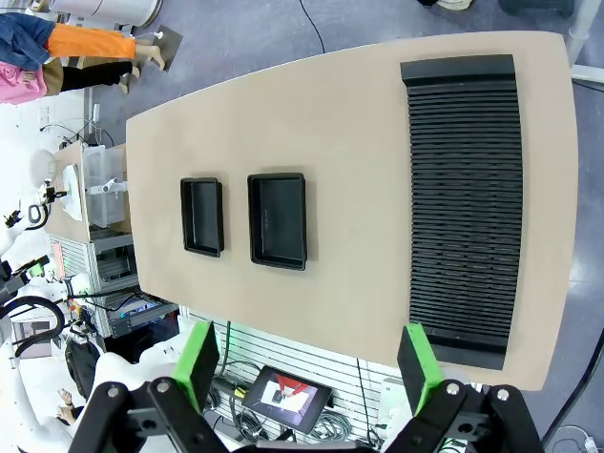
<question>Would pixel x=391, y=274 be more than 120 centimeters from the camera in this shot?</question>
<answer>Nope.</answer>
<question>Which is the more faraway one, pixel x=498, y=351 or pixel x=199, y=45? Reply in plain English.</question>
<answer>Of pixel x=498, y=351 and pixel x=199, y=45, the more remote from the camera is pixel x=199, y=45.</answer>
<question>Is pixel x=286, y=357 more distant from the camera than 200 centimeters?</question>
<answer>Nope.</answer>
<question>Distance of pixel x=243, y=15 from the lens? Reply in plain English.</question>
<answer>From the lens, pixel x=243, y=15 is about 173.7 centimeters away.</answer>
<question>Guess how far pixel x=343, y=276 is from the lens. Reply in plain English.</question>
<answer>Pixel x=343, y=276 appears at a camera distance of 64.8 centimeters.</answer>
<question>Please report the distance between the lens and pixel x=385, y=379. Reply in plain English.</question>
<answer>The camera is separated from pixel x=385, y=379 by 77.2 centimeters.</answer>
